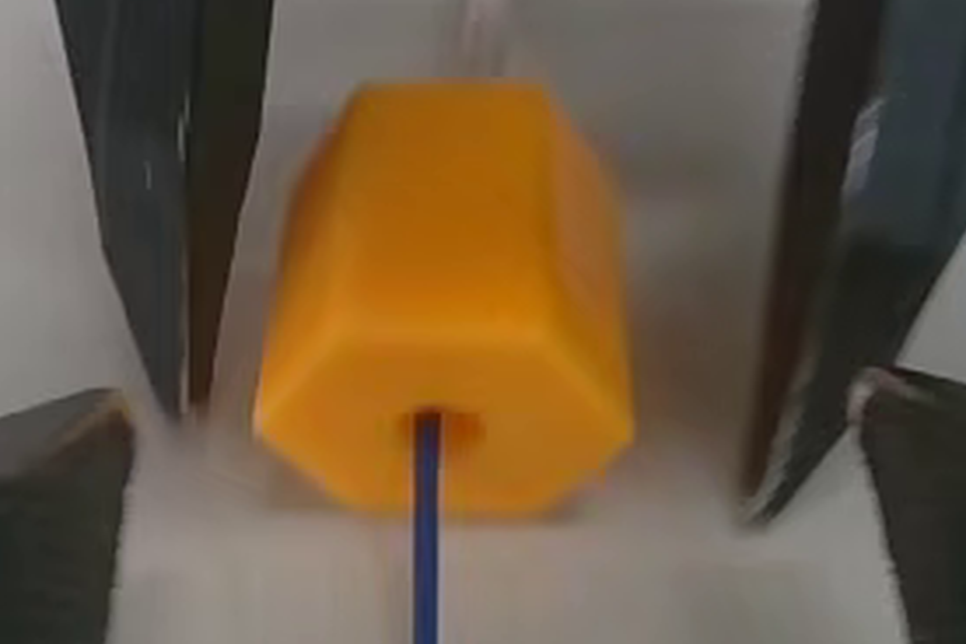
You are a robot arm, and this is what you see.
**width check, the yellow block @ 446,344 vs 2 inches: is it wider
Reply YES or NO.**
NO

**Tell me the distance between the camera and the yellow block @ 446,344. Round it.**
approx. 4 inches

